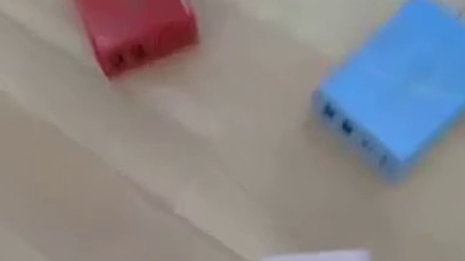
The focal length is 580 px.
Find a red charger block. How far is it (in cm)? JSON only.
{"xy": [139, 16], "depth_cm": 23.8}
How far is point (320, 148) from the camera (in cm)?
24.1
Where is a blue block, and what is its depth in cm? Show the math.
Pixel: (423, 70)
Endpoints: (368, 41), (450, 125)
Size in the image = sqrt((450 - 368)**2 + (125 - 41)**2) = 117 px
Real size ~ 4.4 cm
Depth = focal length * real size / size in the image = 580 * 4.4 / 117 = 21.8 cm
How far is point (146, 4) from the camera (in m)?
0.239
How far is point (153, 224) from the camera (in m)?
0.246
